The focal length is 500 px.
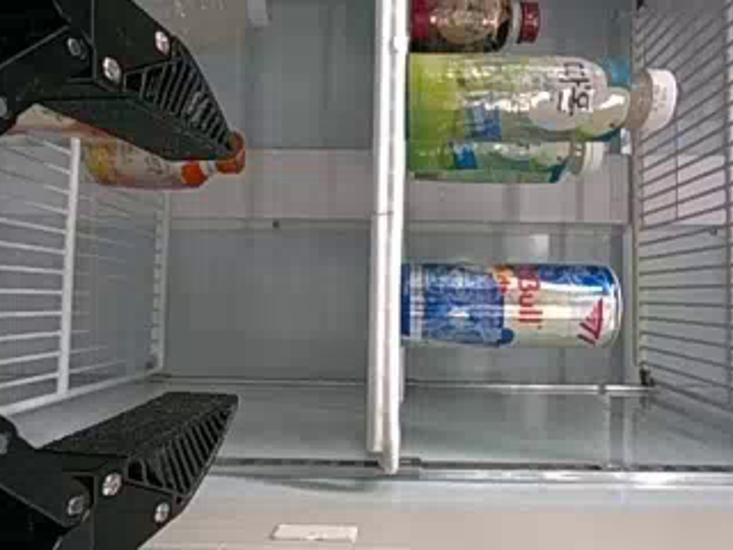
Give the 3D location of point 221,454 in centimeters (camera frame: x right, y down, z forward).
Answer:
(-8.8, 11.0, 31.1)

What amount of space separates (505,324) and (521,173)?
198 millimetres

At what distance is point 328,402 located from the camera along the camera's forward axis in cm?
47.0

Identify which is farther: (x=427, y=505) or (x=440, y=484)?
(x=440, y=484)

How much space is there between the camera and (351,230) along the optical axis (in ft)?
1.98

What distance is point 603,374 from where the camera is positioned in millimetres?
572

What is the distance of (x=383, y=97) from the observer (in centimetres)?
25.5

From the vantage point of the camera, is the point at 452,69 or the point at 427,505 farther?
the point at 452,69

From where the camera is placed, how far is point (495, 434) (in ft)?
1.17

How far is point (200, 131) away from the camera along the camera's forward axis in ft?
0.52

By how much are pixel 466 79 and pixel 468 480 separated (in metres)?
0.24

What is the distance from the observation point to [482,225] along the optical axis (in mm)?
584

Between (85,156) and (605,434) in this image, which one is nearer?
(605,434)

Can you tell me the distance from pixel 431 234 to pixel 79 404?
392 millimetres

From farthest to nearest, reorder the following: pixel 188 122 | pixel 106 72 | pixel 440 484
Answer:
pixel 440 484, pixel 188 122, pixel 106 72

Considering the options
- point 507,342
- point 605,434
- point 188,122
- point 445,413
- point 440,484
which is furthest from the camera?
point 445,413

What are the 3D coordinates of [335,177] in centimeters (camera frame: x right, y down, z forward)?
(-3.5, -11.6, 59.8)

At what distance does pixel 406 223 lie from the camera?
58.7 centimetres

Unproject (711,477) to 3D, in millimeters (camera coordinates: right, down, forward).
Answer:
(190, 112, 258)

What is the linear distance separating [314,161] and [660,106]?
0.39 metres

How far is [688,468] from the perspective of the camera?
0.875 ft

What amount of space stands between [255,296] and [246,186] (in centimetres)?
13.2

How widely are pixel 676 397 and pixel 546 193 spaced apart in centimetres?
26.2
